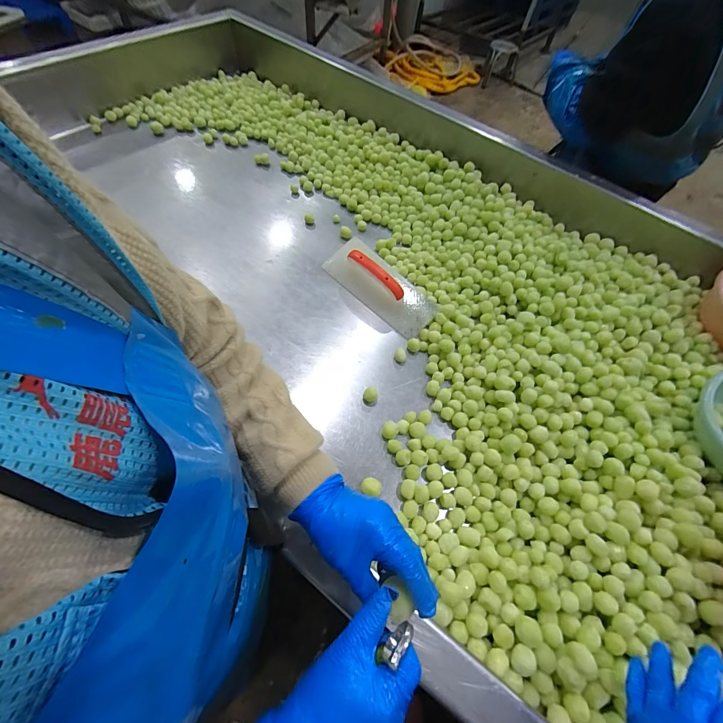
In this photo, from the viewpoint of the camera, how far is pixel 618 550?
0.481m

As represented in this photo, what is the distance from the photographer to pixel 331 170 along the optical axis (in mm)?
965

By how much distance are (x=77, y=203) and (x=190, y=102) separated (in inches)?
48.46

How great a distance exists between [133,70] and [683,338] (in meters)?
1.763

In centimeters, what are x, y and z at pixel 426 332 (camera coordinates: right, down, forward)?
(14.2, -6.3, 72.3)

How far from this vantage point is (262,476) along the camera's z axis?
0.313 m

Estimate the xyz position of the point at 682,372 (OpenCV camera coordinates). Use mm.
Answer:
(655, 22, 678)

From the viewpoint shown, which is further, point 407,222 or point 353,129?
point 353,129

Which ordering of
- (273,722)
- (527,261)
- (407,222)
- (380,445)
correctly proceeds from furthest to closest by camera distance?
(407,222) > (527,261) > (380,445) > (273,722)

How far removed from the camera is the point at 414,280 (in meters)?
0.798

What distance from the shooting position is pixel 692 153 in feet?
2.741

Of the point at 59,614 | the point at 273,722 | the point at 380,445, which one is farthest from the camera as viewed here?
the point at 380,445

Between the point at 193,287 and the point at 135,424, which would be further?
the point at 193,287

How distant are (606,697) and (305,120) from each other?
143.5 centimetres

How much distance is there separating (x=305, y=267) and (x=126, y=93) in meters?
0.904

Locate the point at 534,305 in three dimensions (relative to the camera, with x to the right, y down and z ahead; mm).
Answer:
(388, -125, 744)

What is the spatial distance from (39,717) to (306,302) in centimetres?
67.8

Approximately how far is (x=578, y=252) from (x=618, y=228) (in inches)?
5.89

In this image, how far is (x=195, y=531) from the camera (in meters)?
0.175

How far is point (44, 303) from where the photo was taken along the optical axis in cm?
15.2

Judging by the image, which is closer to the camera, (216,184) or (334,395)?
(334,395)

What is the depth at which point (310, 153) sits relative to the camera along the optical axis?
0.973m

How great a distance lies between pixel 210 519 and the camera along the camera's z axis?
7.37 inches
